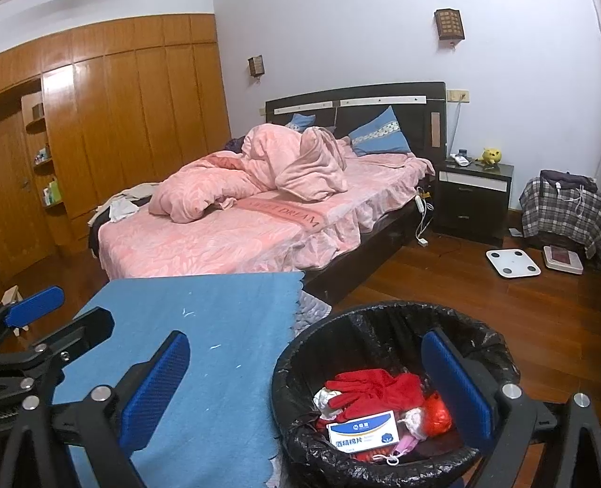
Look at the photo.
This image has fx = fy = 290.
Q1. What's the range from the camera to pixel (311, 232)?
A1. around 112.0 centimeters

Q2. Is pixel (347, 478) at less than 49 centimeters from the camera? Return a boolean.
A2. true

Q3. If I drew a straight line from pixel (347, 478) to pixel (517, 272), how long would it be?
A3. around 155.4 centimeters

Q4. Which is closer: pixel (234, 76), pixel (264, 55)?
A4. pixel (264, 55)

